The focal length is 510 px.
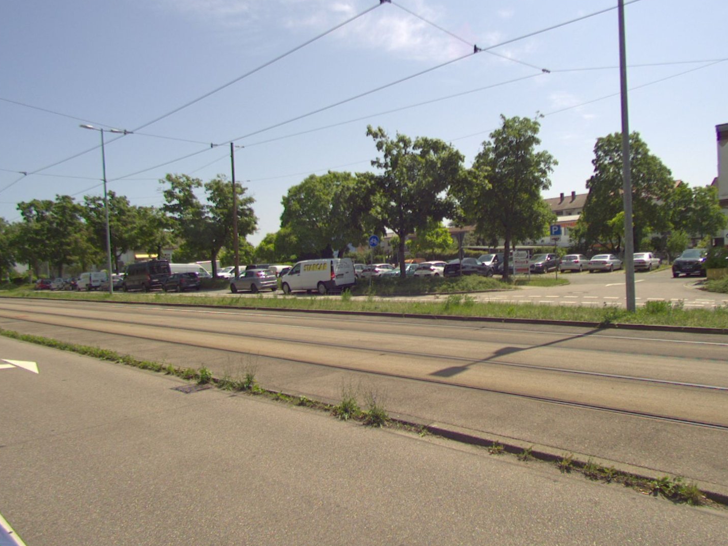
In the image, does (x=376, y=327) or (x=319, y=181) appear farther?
(x=319, y=181)

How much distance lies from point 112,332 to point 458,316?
32.8 ft

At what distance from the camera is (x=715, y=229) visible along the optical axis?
201 feet

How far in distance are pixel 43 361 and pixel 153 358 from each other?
2.46 metres

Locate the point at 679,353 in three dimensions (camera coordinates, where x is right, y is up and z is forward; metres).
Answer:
(4.71, -1.17, 7.37)

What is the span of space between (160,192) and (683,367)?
1646 inches

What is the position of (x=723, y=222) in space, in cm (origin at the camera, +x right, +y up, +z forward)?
(4404, 608, 6021)

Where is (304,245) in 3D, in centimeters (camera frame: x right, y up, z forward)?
(-727, 325, 6227)

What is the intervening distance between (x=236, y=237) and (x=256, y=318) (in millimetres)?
23494

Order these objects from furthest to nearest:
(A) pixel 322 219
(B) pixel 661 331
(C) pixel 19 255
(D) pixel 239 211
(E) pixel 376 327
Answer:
(C) pixel 19 255 → (A) pixel 322 219 → (D) pixel 239 211 → (E) pixel 376 327 → (B) pixel 661 331

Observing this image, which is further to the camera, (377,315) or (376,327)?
(377,315)

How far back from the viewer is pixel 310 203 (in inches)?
2582

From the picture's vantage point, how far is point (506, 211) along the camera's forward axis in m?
29.8

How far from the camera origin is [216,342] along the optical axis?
37.7ft

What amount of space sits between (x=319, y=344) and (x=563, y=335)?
15.9 feet

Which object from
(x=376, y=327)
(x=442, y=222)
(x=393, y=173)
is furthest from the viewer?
(x=393, y=173)

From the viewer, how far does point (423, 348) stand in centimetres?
906

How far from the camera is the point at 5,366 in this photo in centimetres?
969

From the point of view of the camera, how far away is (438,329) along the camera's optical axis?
1152cm

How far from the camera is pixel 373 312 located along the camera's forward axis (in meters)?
14.6

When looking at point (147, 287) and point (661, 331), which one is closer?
point (661, 331)

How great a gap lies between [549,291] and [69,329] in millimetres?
19575

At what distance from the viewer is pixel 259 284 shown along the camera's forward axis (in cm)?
3229
